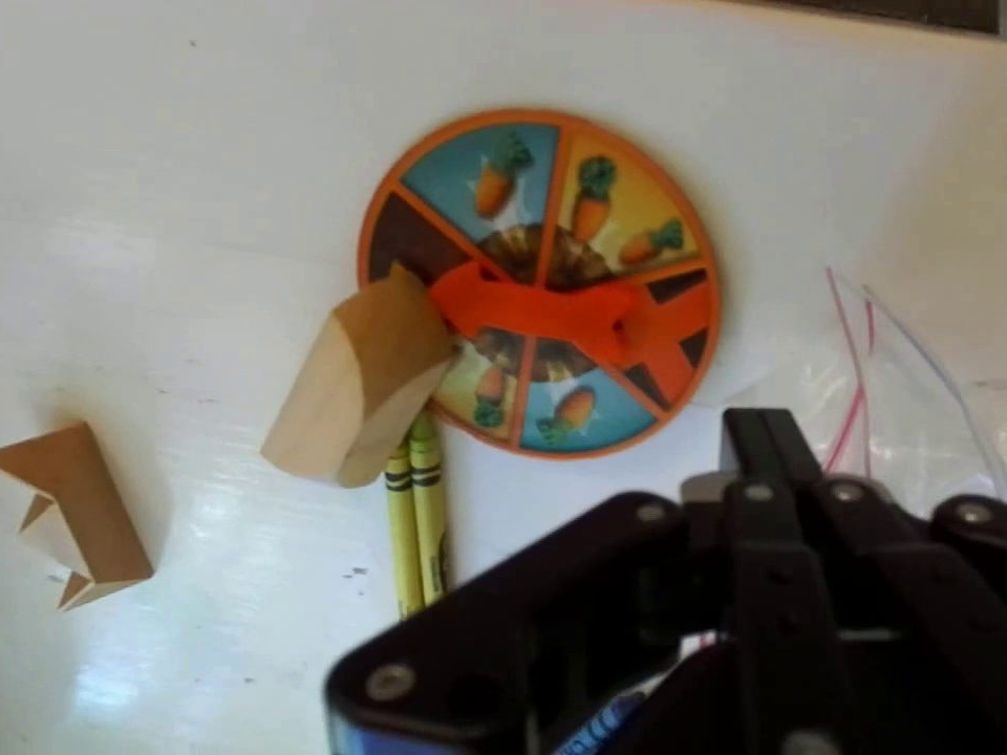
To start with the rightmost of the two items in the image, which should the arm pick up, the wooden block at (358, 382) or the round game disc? the round game disc
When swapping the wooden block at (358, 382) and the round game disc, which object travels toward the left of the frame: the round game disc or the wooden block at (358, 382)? the round game disc
